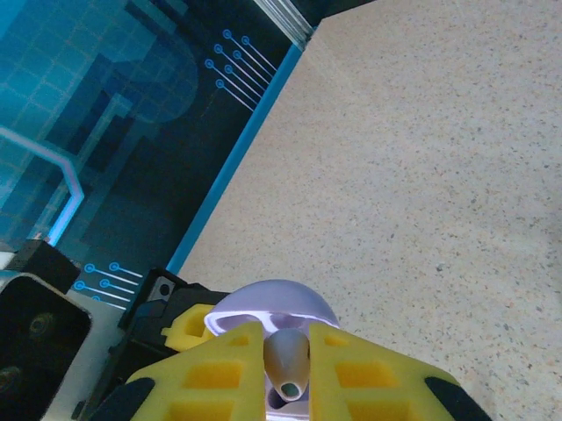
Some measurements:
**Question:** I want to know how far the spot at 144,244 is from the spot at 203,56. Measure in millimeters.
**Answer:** 399

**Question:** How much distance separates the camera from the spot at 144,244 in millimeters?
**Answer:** 701

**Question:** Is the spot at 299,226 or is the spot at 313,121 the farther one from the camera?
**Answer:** spot at 313,121

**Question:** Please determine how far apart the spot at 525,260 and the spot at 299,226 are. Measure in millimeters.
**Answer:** 269

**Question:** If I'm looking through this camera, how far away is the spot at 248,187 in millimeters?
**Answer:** 628

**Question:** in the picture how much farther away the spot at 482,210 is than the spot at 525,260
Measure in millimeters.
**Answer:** 42

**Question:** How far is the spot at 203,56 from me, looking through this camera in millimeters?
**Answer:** 690

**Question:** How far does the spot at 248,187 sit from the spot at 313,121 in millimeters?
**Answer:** 165

